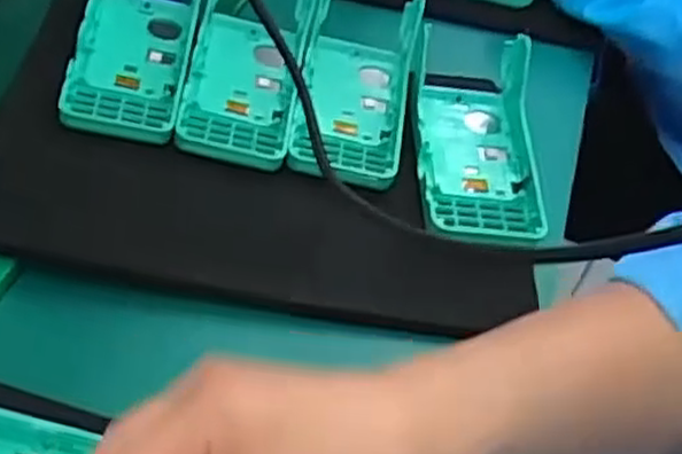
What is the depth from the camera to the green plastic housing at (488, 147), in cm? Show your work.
Opposite edges: (430, 24), (449, 235)
Actual size across the line of sight ≈ 14.2 cm
Size in the image = √((449 − 430)² + (235 − 24)²) = 212 px
Focal length ≈ 820 px
Depth = focal length × actual size / size in the image = 820 × 14.2 / 212 = 54.9 cm
